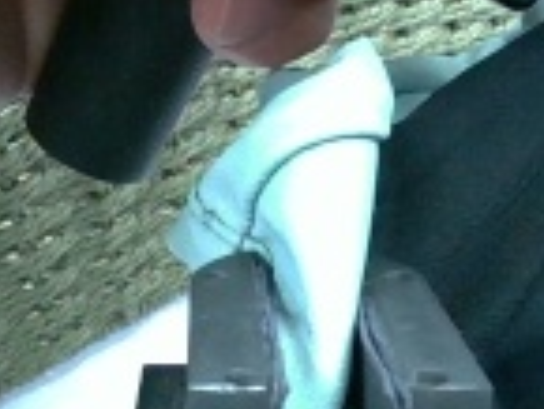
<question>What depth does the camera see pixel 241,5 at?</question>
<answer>~11.4 cm</answer>
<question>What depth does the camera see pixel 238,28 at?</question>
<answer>~11.6 cm</answer>
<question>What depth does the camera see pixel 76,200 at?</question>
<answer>~23.4 cm</answer>
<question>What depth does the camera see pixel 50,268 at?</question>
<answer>~24.1 cm</answer>
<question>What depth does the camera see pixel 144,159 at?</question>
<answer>~13.2 cm</answer>
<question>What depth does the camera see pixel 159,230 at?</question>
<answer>~26.2 cm</answer>
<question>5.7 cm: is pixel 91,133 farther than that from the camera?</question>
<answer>yep</answer>
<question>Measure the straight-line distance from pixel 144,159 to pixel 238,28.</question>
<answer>~2.9 cm</answer>
